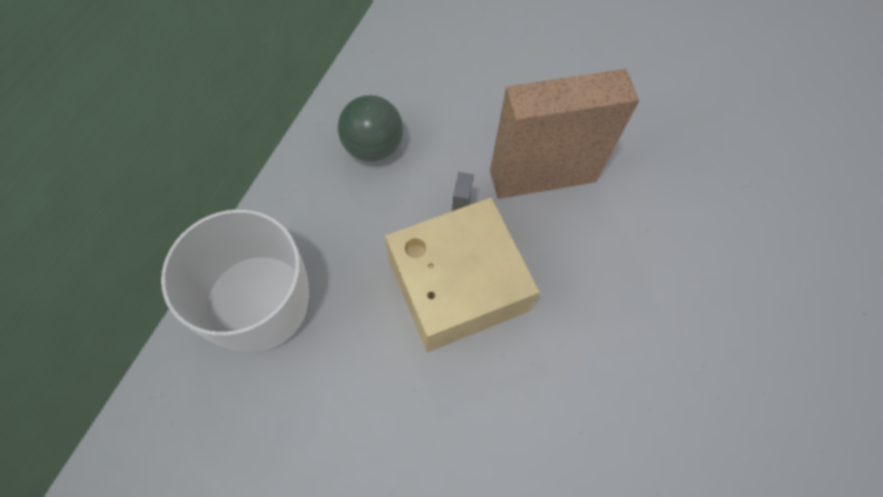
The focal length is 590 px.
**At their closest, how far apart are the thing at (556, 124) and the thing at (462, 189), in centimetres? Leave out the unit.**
3

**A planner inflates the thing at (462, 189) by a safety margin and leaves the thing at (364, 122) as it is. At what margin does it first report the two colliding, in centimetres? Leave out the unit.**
7

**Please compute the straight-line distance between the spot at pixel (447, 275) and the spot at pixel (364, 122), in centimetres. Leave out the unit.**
17

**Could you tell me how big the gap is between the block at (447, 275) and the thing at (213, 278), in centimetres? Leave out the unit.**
7

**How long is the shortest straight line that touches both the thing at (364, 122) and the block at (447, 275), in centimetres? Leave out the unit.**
9

